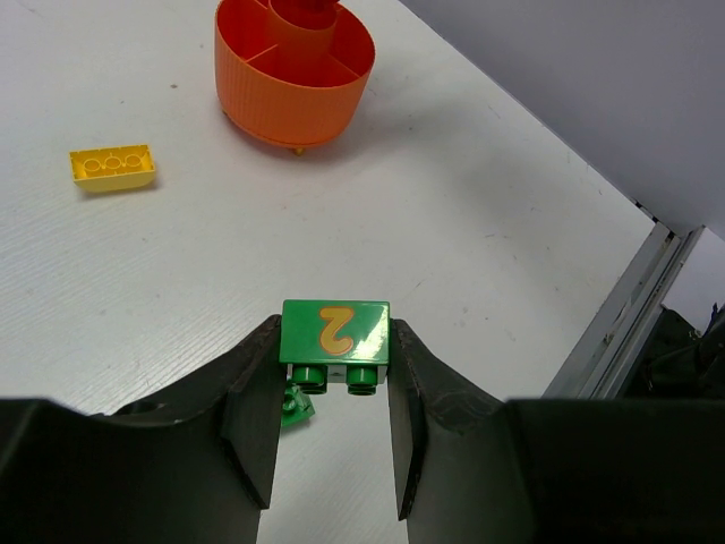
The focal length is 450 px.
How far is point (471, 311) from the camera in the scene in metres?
0.439

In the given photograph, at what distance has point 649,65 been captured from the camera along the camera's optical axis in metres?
0.546

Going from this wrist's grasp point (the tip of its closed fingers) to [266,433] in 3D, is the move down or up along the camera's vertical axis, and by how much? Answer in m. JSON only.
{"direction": "down", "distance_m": 0.022}

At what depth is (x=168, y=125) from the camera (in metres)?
0.437

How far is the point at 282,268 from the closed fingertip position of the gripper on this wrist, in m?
0.260

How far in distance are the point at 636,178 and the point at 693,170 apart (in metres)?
0.067

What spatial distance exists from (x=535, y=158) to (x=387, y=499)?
17.95 inches

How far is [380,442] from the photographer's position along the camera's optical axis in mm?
355

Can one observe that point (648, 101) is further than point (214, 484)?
Yes

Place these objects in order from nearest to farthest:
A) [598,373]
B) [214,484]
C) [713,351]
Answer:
[214,484], [713,351], [598,373]

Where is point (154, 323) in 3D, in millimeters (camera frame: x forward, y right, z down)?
(347, -156, 37)

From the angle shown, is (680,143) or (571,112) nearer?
(680,143)

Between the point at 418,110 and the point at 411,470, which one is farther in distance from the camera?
the point at 418,110

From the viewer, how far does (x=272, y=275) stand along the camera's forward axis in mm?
395

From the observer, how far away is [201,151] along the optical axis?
1.424ft

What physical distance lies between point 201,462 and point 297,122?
0.387 m

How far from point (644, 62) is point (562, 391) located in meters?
0.426

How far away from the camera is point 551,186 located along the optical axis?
0.562m

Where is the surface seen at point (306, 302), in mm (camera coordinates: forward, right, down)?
(134, -14, 8)

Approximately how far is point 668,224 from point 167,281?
0.663 metres

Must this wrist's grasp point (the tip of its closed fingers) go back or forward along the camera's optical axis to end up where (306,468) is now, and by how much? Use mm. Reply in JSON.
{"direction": "forward", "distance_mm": 181}

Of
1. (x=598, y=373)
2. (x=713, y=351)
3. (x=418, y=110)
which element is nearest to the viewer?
(x=713, y=351)

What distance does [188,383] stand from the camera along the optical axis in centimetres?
8.9

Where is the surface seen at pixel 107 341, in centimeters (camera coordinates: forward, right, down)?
(33.1, -18.5, 4.9)

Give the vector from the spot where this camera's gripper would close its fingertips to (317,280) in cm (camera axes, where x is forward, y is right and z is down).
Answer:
(25.6, -2.8, -1.3)

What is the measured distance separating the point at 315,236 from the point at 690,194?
0.523 metres

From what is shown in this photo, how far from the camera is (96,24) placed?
1.543ft
